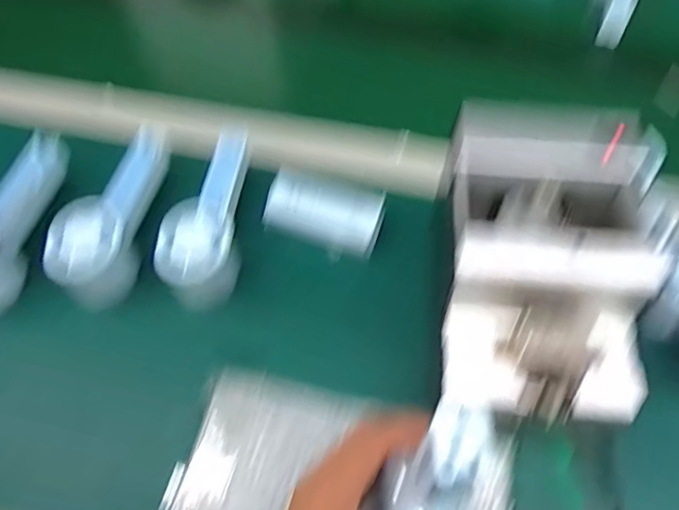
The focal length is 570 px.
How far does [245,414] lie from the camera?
43.7cm

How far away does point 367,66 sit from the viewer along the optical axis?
41.43 inches

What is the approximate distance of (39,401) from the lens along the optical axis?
55.5 cm

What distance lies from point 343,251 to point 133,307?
8.90 inches

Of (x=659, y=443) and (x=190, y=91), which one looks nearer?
(x=659, y=443)

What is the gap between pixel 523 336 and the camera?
0.358 meters

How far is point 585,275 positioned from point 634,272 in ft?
0.091

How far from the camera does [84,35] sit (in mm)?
1416

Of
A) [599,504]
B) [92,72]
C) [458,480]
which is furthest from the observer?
[92,72]

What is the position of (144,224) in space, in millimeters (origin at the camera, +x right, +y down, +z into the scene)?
(-181, -29, 537)

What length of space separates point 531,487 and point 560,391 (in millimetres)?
84

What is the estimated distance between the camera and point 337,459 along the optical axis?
1.169ft

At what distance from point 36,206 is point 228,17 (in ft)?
4.530

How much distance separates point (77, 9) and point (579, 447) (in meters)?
1.422

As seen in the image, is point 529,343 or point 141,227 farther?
point 141,227

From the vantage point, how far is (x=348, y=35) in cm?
100.1

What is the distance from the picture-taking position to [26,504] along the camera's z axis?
1.872ft

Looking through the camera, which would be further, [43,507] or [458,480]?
[43,507]

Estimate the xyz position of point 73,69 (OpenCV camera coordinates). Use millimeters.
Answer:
(-677, -475, 1447)

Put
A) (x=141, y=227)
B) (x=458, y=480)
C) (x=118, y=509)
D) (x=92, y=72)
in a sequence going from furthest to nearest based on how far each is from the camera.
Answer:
(x=92, y=72) > (x=118, y=509) > (x=141, y=227) > (x=458, y=480)

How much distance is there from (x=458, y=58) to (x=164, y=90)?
1.080 metres

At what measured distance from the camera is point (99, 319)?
1.859 feet

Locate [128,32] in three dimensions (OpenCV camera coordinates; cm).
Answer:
(-57.5, -61.1, 153.1)
